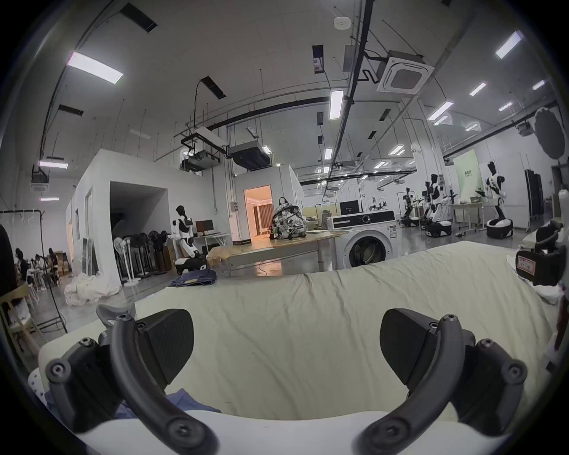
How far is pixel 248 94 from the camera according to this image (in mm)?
4253

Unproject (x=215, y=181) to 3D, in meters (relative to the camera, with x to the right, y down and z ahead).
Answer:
(-2.725, -1.836, 6.085)

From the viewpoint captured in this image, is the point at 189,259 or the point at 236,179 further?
the point at 236,179

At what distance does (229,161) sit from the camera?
633.5 cm

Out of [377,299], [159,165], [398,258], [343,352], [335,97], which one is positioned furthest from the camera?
[159,165]

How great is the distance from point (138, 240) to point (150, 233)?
52.0 centimetres

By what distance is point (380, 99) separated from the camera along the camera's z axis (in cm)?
466.3

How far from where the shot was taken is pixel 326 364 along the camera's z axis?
268mm

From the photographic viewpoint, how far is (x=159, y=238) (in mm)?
3629

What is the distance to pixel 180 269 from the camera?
3.211 meters

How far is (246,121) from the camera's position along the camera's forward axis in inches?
231.62

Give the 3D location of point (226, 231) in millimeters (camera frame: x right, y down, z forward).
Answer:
(-2155, 140, 6022)

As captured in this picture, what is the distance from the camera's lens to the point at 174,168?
4.575 metres

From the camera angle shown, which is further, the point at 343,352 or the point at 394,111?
the point at 394,111

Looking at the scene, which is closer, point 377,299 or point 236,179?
point 377,299

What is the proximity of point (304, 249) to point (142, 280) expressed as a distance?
4.009 metres

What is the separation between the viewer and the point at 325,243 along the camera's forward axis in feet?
4.624

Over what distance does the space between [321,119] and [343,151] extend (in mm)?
2202

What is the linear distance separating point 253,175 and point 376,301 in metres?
6.801

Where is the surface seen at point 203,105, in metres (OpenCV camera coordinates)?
(-2.771, -4.185, 4.299)

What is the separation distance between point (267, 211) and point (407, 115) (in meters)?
7.315

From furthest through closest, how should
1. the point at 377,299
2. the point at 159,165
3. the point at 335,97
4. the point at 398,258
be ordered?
1. the point at 159,165
2. the point at 335,97
3. the point at 398,258
4. the point at 377,299

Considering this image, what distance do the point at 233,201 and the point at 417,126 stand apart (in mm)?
8147
